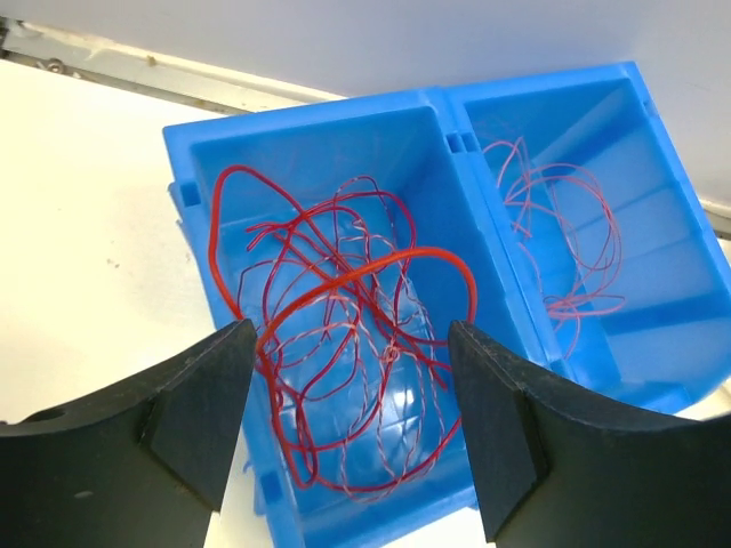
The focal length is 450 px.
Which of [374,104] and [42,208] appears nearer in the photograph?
[374,104]

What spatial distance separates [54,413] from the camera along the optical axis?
0.246 ft

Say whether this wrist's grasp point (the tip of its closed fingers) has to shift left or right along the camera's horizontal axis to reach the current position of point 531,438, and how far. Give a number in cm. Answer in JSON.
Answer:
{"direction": "right", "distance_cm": 3.3}

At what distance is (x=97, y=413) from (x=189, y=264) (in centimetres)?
24.8

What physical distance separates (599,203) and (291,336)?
0.255 metres

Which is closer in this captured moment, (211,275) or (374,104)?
(211,275)

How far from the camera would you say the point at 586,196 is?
355 millimetres

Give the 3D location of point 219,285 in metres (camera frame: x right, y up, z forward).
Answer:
(-0.061, -0.002, 0.183)

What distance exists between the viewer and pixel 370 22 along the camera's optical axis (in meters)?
0.297

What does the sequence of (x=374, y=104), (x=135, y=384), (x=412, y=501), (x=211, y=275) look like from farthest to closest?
(x=412, y=501) → (x=374, y=104) → (x=211, y=275) → (x=135, y=384)

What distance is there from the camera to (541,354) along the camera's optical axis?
0.231 m

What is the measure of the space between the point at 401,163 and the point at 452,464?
203 millimetres

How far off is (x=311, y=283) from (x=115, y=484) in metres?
0.253

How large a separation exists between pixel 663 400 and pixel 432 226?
205 mm

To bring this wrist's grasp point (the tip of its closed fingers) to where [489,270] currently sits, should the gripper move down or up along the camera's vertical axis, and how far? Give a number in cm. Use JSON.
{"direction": "up", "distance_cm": 2.2}

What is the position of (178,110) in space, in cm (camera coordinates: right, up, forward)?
(-14.1, 12.6, 32.9)

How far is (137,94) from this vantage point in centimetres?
32.4

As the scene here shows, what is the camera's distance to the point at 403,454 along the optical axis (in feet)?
1.011

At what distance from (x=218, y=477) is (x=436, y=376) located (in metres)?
0.230

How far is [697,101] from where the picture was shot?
1.075ft

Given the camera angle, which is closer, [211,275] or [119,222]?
[211,275]

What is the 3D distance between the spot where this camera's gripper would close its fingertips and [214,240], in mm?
90

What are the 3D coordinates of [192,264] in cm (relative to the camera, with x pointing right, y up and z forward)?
(-12.1, 1.1, 30.7)

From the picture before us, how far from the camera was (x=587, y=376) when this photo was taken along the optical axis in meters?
0.359

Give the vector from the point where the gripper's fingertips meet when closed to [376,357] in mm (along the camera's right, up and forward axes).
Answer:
(11, -39, 169)

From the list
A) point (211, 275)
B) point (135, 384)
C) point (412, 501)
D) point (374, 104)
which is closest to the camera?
point (135, 384)

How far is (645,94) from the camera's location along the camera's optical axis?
0.296 metres
